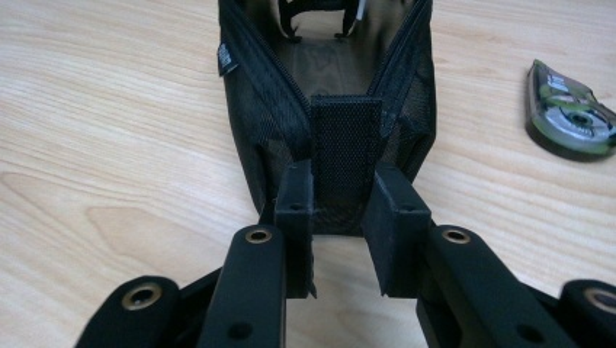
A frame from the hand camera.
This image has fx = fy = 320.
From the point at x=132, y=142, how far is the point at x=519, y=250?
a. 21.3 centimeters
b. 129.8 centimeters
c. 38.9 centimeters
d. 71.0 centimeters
a. 21.3 centimeters
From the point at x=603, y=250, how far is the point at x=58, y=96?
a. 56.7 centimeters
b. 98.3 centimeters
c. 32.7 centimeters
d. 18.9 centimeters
c. 32.7 centimeters
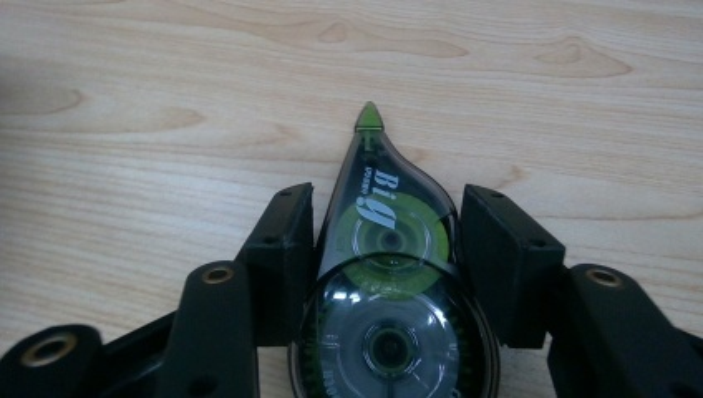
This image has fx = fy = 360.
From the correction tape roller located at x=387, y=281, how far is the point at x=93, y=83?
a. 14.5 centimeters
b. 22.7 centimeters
a. 14.5 centimeters
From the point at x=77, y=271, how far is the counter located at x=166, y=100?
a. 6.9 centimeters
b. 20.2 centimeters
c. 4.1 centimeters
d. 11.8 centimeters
a. 6.9 centimeters
